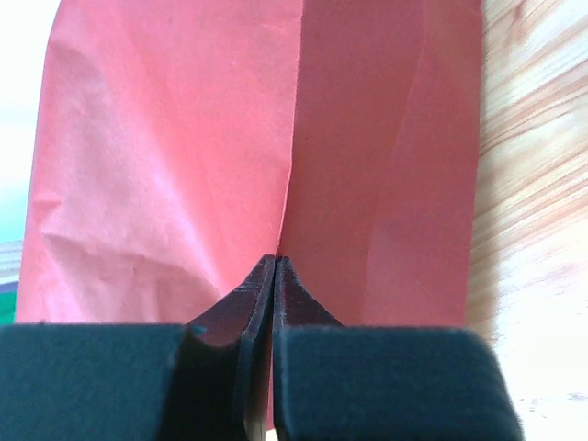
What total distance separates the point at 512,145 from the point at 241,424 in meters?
0.186

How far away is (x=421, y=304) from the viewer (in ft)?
0.608

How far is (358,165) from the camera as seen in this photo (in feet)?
0.547

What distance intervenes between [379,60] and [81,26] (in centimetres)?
20.6

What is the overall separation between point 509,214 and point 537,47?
8.2 centimetres

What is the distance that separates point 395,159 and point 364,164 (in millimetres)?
18

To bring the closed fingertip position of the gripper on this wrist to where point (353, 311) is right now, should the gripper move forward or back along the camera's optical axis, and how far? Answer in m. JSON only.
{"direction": "forward", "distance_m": 0.020}

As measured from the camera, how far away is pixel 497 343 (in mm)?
198

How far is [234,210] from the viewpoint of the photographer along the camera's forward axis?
0.179 meters

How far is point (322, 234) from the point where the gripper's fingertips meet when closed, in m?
0.027

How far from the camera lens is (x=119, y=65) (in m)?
0.223

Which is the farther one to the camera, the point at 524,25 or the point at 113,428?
the point at 524,25

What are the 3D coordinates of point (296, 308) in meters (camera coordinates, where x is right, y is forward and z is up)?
(0.001, 0.089, -0.022)

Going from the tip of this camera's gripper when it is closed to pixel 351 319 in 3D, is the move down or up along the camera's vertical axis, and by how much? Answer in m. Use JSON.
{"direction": "down", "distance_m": 0.028}

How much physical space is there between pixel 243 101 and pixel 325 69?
4.3cm

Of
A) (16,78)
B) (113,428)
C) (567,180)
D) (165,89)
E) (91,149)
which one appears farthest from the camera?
(16,78)

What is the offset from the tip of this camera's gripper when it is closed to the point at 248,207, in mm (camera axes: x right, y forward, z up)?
(-14, 25, 25)

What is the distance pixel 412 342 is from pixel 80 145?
0.274 m

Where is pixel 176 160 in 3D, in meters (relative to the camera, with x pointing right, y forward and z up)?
(-0.065, 0.203, 0.033)

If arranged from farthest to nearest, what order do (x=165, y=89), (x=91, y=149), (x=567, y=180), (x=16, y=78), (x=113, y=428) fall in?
(x=16, y=78), (x=91, y=149), (x=165, y=89), (x=567, y=180), (x=113, y=428)

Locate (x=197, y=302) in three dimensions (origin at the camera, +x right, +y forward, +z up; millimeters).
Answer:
(-54, 203, -48)

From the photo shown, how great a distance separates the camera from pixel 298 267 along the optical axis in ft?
0.519

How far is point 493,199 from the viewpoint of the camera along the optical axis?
0.628 ft

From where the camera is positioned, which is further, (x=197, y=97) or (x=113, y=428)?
(x=197, y=97)

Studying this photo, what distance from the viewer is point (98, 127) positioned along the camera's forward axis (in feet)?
0.779

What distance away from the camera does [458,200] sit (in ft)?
0.615

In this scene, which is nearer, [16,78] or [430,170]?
[430,170]
